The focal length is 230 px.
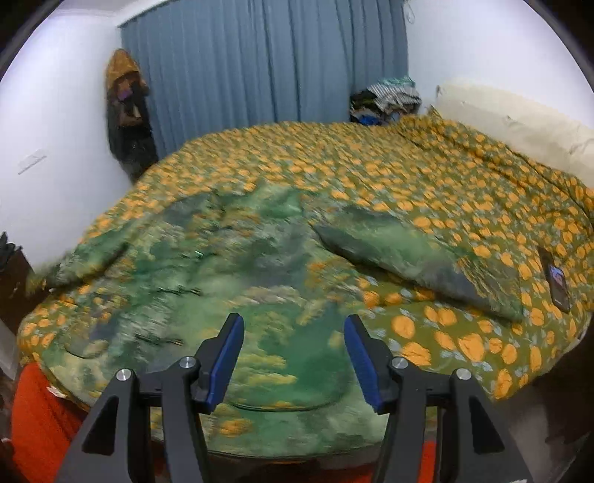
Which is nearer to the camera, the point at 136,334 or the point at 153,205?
the point at 136,334

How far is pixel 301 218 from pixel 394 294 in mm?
241

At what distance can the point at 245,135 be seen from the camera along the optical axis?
1397 millimetres

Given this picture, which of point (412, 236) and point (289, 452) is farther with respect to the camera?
point (412, 236)

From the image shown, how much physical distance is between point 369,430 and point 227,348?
0.175 metres

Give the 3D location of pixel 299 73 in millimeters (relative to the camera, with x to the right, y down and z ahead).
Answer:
(62, -1895, 1784)

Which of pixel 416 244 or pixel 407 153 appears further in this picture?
pixel 407 153

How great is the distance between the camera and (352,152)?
97.0 centimetres

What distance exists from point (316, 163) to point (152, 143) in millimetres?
2263

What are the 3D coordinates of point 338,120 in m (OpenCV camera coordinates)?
(0.481, -1.466, 2.087)

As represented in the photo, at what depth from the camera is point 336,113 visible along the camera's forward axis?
6.694 ft

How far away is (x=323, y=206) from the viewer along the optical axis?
0.500m

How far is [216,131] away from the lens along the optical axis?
7.168 feet

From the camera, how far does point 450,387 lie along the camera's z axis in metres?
0.062

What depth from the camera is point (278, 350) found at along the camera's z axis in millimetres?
249

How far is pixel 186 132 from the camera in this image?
7.077 ft

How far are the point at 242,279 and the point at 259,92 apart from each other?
237.4 centimetres

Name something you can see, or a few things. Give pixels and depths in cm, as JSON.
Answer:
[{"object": "orange-flowered bedspread", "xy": [427, 175], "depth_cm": 73.7}]
